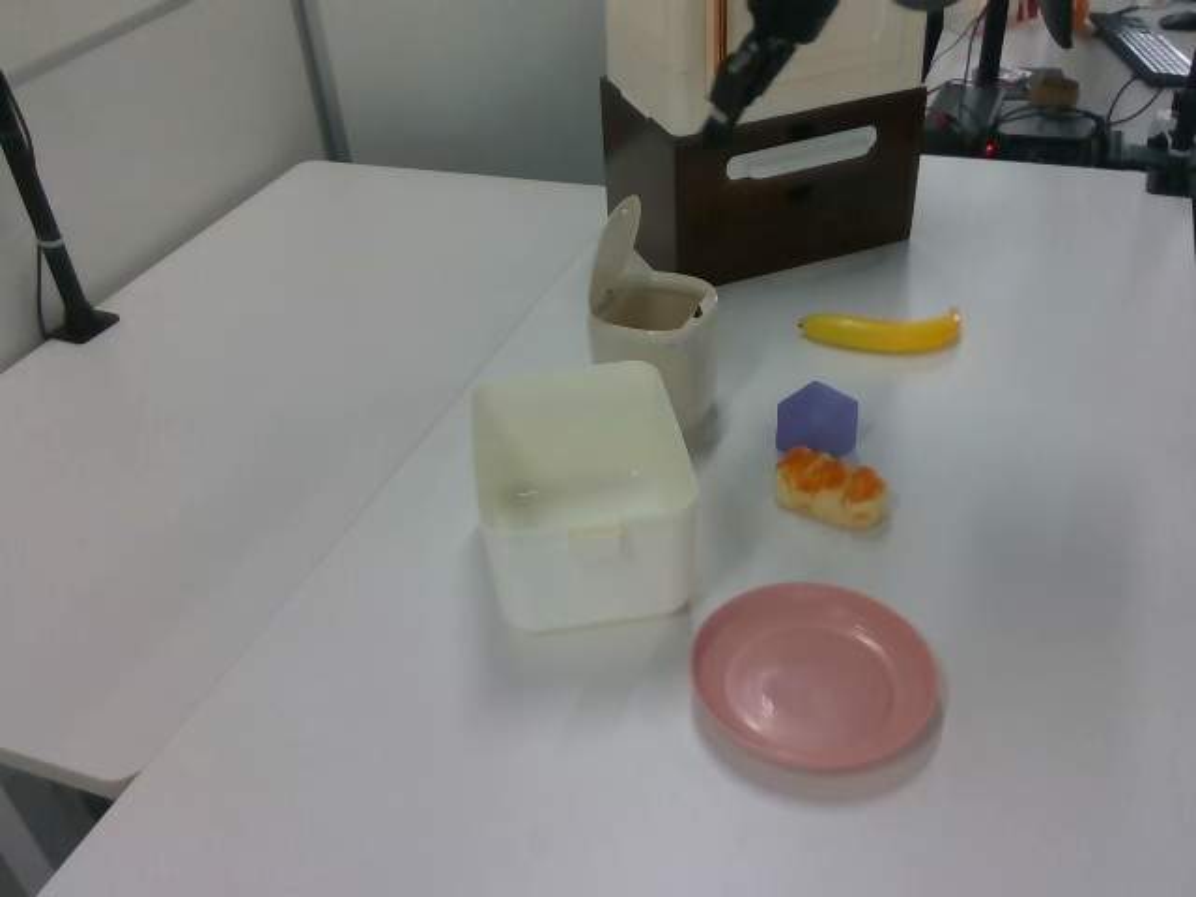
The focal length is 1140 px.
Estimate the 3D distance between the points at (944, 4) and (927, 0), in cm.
1.4
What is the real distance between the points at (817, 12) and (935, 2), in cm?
15.4
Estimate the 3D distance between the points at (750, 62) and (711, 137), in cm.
8.8
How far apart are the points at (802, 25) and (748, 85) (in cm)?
8.0
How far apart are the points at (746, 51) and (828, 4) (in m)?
0.080
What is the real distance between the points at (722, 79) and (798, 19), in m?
0.083
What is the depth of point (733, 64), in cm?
101.5
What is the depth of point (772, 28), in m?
1.006
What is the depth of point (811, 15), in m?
0.996
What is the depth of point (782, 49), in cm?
105.7
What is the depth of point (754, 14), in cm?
101.1
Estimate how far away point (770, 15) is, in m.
1.000
